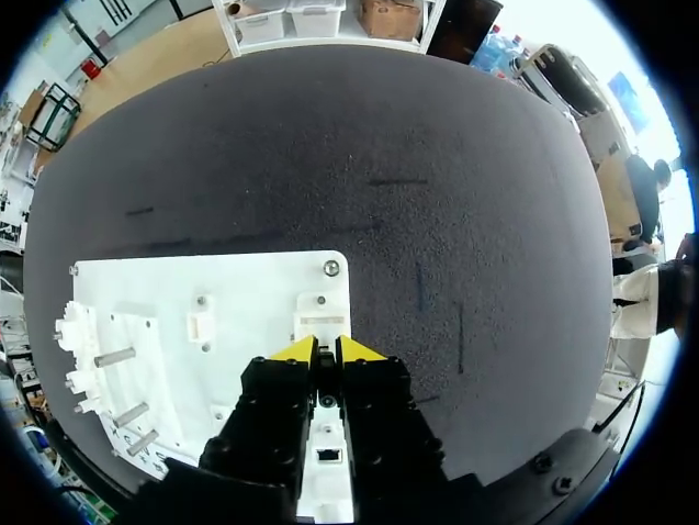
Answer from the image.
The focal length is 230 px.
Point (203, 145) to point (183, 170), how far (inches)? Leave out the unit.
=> 1.0
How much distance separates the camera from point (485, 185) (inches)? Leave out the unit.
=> 6.5
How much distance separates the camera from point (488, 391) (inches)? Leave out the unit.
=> 5.9
